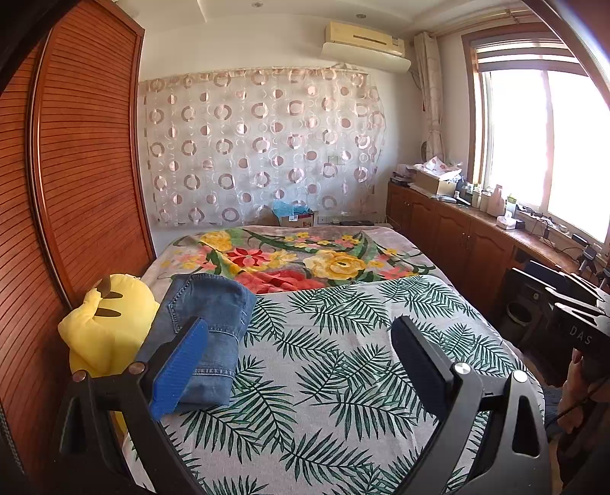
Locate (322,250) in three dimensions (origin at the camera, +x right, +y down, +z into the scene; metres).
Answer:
(0.128, -0.029, 1.311)

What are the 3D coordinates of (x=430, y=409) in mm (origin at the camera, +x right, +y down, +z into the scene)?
(52, 61, 68)

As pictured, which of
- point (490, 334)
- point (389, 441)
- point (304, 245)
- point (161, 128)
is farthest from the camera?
point (161, 128)

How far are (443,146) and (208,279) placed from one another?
227.5 centimetres

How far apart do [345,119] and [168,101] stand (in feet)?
5.33

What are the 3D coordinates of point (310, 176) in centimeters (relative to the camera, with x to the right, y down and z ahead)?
(9.4, -72.1, 207.1)

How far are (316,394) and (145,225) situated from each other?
1240 mm

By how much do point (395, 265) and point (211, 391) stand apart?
1.10 metres

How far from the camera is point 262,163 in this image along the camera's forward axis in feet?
6.38

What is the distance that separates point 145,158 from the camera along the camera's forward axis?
1.66 m

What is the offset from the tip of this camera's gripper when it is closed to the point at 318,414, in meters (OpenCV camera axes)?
(0.024, 0.174, 0.127)

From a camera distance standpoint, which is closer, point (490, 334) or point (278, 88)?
point (490, 334)

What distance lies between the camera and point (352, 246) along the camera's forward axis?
1350 mm

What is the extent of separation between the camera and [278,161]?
196.5 centimetres

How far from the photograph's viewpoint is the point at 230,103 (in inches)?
65.07

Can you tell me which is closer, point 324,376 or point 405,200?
point 324,376

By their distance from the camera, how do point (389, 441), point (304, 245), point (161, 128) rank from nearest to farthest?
1. point (389, 441)
2. point (304, 245)
3. point (161, 128)

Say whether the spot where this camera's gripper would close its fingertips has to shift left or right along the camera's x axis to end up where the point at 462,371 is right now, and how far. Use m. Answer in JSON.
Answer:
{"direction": "right", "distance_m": 0.062}

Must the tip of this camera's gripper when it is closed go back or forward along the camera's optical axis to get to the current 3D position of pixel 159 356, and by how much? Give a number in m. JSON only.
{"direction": "back", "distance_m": 0.051}

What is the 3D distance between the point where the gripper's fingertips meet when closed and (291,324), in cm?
30.5

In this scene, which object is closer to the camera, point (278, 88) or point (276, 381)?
point (276, 381)

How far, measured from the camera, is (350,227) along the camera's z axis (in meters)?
1.64

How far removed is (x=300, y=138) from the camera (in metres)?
1.90

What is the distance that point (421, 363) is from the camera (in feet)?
0.27

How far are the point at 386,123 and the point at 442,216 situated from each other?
1106 mm

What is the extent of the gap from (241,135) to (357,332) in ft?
6.30

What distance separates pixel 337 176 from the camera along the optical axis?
2.09m
